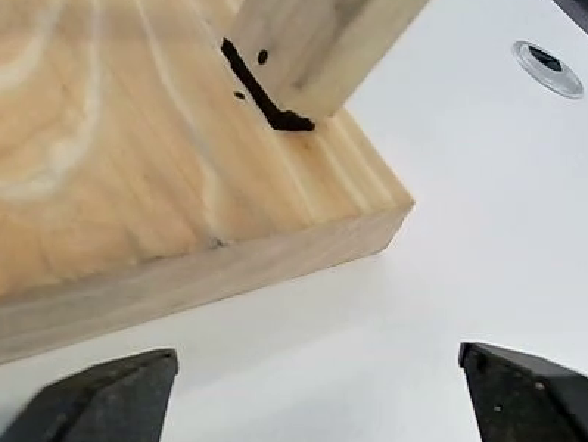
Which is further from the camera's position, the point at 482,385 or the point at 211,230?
the point at 211,230

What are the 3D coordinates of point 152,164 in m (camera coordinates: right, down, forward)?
(-0.040, -0.015, 0.137)

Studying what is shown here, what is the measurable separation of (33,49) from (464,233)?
17.4 cm

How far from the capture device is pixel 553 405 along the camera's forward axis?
6.1cm

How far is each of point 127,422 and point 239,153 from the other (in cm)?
9.6

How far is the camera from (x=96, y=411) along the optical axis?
6.8 cm

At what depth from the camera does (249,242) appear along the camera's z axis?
0.131 m

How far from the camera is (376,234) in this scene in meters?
0.170

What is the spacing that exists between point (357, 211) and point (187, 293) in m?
0.062

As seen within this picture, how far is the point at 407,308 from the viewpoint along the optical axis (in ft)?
0.544

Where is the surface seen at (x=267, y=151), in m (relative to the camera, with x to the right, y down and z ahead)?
(-0.009, -0.023, 0.159)

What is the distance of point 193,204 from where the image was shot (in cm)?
13.2

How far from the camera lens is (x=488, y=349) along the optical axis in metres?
0.085

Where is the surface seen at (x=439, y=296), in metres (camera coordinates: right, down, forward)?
(0.059, 0.030, 0.175)

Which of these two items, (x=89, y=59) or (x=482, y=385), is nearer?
(x=482, y=385)

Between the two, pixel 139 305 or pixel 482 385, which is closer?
pixel 482 385

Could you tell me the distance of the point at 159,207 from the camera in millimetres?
127

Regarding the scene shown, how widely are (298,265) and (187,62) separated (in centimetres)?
8.2

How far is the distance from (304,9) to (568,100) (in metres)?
0.260

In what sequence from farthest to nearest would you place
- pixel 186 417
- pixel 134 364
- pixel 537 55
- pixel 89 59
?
pixel 537 55 → pixel 89 59 → pixel 186 417 → pixel 134 364

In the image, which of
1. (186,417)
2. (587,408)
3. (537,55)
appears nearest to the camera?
(587,408)

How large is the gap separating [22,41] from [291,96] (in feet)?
0.267

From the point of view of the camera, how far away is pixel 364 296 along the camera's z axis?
16.4 cm
